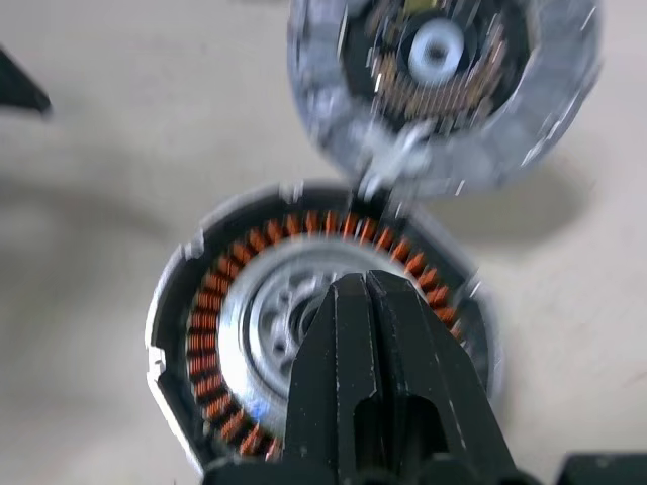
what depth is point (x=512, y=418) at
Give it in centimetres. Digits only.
12.5
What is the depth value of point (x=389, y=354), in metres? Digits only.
0.068
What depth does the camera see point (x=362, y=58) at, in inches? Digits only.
4.9
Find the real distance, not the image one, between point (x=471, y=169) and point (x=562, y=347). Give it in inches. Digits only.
2.8
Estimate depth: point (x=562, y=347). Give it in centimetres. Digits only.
13.6
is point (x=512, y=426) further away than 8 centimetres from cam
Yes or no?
yes
